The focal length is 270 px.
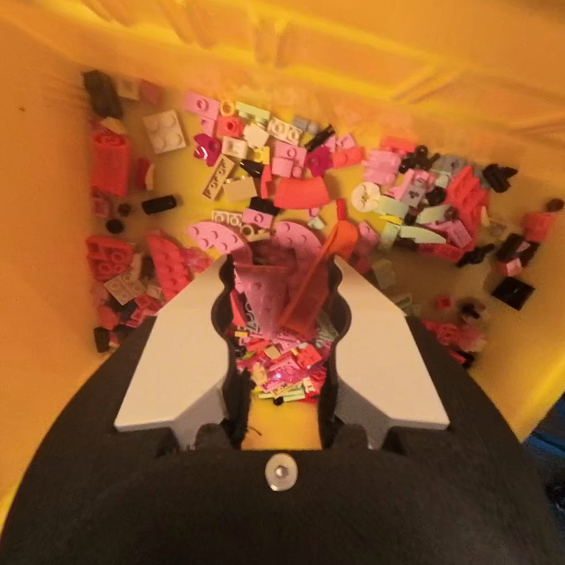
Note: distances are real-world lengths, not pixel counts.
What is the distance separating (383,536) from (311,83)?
0.122 meters

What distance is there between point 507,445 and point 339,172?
0.434ft

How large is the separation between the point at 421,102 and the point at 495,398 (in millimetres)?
188

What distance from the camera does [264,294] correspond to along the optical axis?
0.157m

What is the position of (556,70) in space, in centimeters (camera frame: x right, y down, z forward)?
(6.4, -5.0, 6.4)

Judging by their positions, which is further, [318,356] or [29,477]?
[318,356]

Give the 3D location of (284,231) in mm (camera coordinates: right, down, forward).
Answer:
(1, -28, 151)

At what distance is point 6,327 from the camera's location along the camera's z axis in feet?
0.377

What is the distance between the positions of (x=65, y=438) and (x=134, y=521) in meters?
0.028

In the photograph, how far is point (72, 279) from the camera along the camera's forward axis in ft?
0.478

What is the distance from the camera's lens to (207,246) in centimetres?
15.3

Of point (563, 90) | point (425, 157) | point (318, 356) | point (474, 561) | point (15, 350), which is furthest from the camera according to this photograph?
point (318, 356)

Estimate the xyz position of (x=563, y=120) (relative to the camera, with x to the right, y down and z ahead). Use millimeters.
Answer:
(88, -51, 86)

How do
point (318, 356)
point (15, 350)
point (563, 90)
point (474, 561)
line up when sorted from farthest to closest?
1. point (318, 356)
2. point (15, 350)
3. point (563, 90)
4. point (474, 561)

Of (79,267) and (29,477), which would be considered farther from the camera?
(79,267)

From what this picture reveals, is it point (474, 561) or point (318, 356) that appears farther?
point (318, 356)

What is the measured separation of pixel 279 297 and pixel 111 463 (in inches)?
4.34

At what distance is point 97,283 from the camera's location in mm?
162

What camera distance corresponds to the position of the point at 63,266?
0.454 feet

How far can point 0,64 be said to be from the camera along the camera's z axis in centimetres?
9.3

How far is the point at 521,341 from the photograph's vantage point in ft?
0.549

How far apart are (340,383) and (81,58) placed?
6.30 inches

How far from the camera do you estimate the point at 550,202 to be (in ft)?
0.518
